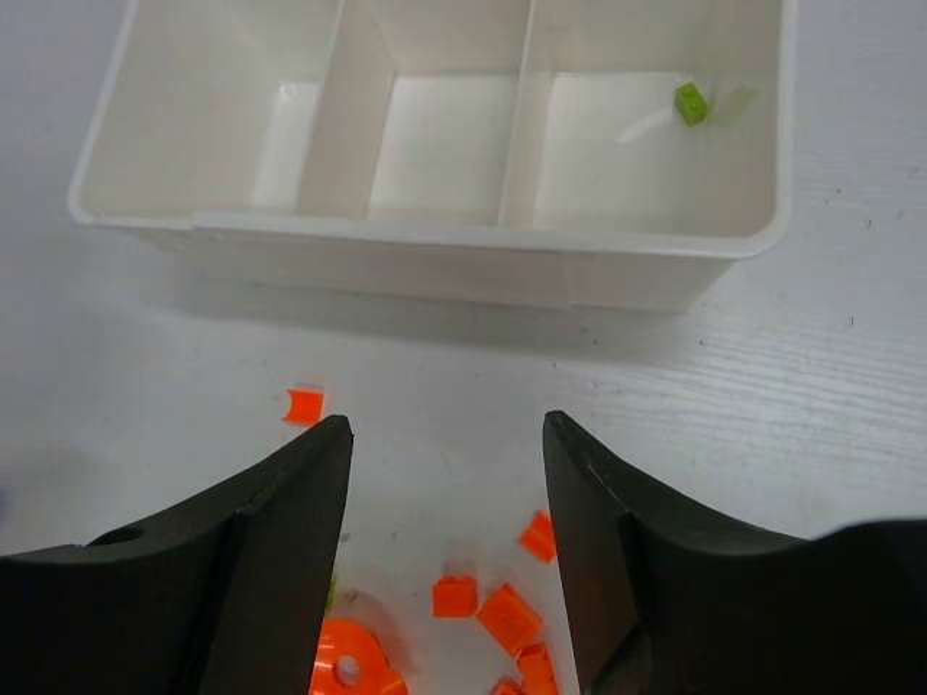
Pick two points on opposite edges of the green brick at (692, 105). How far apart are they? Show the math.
Real size ≈ 1.9 cm
Edge pixels: (681, 87), (702, 122)
Size in pixels = √((702 - 681)² + (122 - 87)²) = 41 px
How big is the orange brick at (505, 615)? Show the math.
Real size ≈ 2.3 cm
Edge pixels: (489, 598), (530, 641)
Size in pixels = √((530 - 489)² + (641 - 598)²) = 59 px
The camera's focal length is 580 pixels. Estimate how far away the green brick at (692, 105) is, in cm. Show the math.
Distance = focal length · real size / size in pixels = 580 · 1.9 / 41 = 26.9 cm
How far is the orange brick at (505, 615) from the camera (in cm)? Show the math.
Distance = focal length · real size / size in pixels = 580 · 2.3 / 59 = 22.6 cm
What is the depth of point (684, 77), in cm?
27.3
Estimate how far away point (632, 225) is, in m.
0.264
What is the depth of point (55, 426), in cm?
32.1
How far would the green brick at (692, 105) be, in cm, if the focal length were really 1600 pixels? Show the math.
Distance = focal length · real size / size in pixels = 1600 · 1.9 / 41 = 74.1 cm
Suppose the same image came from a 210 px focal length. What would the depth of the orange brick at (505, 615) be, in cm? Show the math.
Distance = focal length · real size / size in pixels = 210 · 2.3 / 59 = 8.2 cm
